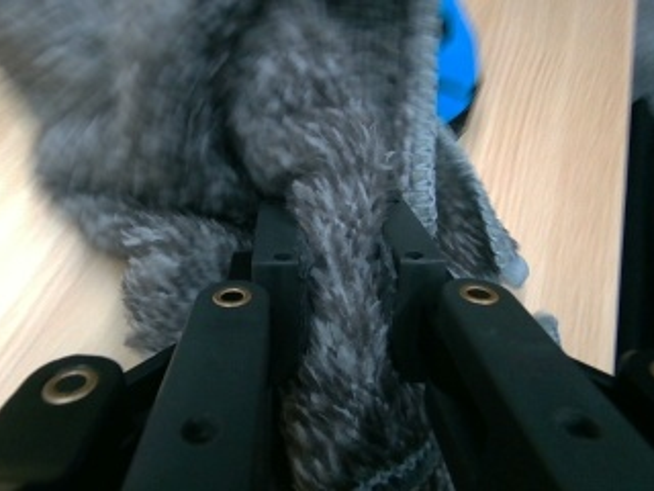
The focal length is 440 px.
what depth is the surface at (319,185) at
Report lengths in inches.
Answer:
3.5in
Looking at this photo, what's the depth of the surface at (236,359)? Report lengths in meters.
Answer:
0.061m
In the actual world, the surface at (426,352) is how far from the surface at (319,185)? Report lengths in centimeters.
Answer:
3.8cm
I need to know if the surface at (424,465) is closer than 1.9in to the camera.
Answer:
No
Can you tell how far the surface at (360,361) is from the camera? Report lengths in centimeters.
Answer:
8.2cm
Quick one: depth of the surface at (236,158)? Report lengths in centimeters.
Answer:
9.8cm
